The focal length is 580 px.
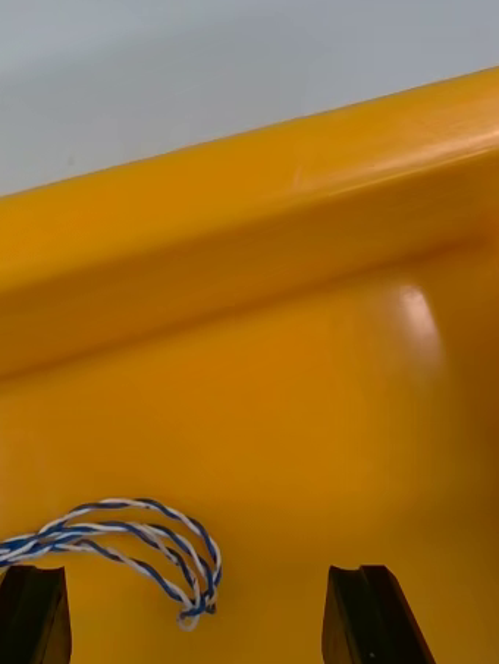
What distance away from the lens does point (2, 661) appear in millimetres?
82

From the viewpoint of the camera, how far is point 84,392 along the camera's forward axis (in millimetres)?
149

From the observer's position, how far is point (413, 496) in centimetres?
15.5

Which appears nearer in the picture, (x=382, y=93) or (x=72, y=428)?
(x=72, y=428)

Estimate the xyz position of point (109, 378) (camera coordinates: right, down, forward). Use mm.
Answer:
(-37, 12, 151)

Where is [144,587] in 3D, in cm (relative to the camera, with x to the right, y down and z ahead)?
(-2.6, 6.3, 14.4)

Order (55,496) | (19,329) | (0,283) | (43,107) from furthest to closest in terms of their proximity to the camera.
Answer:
1. (43,107)
2. (55,496)
3. (19,329)
4. (0,283)

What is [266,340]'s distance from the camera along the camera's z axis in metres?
0.157

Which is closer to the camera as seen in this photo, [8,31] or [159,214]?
[159,214]

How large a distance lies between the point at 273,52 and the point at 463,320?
99 mm

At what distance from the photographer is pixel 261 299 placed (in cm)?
15.1

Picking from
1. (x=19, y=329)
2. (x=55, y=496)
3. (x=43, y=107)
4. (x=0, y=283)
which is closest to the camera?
(x=0, y=283)

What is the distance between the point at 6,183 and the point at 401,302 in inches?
4.58

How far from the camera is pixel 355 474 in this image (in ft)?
0.506

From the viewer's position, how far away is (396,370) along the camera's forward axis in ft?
0.524

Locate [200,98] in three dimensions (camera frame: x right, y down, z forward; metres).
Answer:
(-0.015, -0.071, 0.172)

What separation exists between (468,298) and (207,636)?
112 mm

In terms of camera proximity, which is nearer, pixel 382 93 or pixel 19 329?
pixel 19 329

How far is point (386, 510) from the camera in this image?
6.05 inches

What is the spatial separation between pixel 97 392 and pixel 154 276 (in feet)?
0.177

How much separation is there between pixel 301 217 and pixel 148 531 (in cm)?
8.6

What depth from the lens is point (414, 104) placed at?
10.3 cm

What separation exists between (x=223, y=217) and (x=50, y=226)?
0.028 meters
